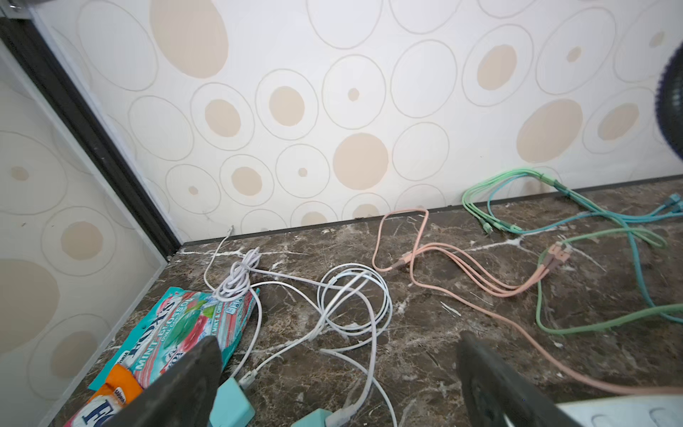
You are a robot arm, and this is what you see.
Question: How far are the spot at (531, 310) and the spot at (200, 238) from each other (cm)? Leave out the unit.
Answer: 60.0

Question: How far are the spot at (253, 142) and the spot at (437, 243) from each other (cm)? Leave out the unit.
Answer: 35.4

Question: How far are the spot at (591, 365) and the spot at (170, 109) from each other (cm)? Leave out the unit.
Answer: 62.6

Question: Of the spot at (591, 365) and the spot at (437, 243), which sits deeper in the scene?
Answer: spot at (437, 243)

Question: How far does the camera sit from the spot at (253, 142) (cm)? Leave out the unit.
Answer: 42.8

